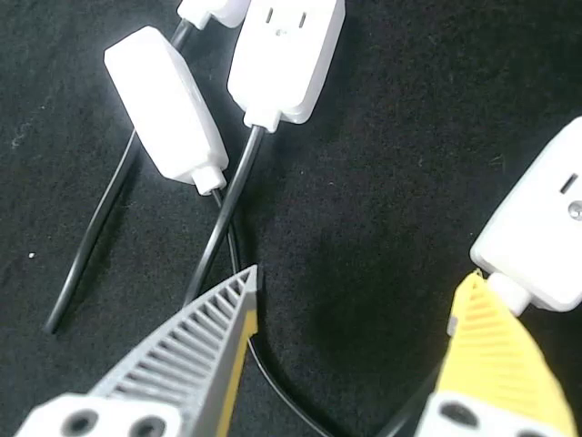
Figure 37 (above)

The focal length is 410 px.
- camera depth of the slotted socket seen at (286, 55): 13.9 cm.
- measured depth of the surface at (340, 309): 14.1 cm.
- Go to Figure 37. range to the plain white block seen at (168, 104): 13.8 cm.
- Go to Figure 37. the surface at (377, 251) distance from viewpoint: 14.2 cm.
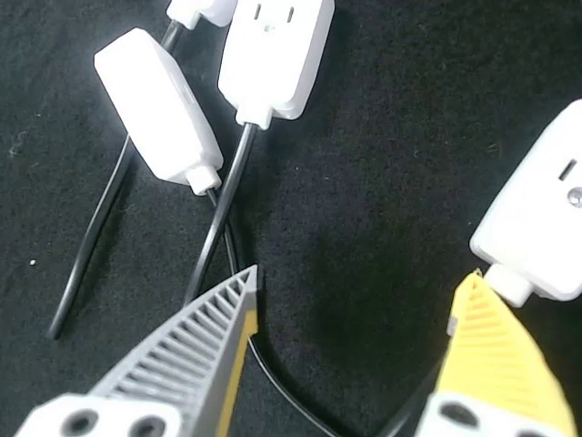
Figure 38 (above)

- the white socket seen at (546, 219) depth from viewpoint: 11.2 cm.
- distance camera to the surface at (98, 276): 16.5 cm.
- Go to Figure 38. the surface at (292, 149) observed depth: 15.2 cm.
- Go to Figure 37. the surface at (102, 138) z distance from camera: 17.4 cm.
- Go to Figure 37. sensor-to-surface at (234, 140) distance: 16.0 cm.
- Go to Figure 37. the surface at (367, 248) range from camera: 14.3 cm.
